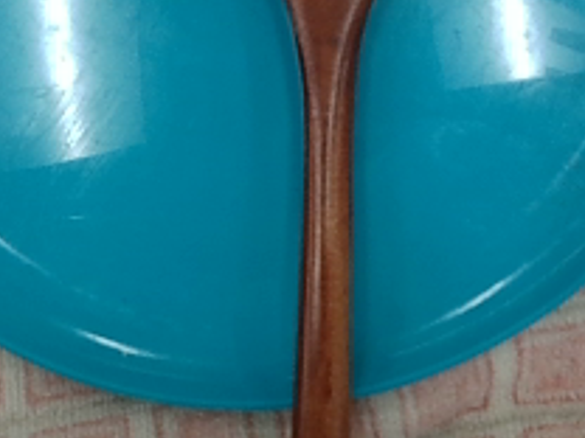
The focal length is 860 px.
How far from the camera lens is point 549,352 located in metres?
0.159

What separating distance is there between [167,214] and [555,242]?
0.069 metres

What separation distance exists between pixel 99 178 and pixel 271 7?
4.4 centimetres

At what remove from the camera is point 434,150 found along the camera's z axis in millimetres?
156

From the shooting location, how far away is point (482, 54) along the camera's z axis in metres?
0.156

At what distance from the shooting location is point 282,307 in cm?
15.5

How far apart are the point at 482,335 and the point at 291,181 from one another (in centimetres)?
4.3

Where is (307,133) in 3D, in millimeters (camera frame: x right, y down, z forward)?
(3, -15, 148)

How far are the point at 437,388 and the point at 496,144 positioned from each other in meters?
0.045

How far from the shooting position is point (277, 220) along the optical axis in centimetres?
15.5

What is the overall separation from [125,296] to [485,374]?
0.220 ft

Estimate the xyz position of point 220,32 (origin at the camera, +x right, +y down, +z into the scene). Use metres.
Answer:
(-0.013, -0.034, 0.156)

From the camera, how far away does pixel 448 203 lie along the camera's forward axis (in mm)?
155

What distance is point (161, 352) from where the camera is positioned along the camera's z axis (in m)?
0.153

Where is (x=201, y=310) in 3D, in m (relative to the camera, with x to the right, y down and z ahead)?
(-0.017, 0.017, 0.154)

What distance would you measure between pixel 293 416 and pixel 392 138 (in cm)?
5.2

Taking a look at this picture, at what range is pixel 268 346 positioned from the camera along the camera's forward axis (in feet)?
0.504

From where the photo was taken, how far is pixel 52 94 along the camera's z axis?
15.6 cm
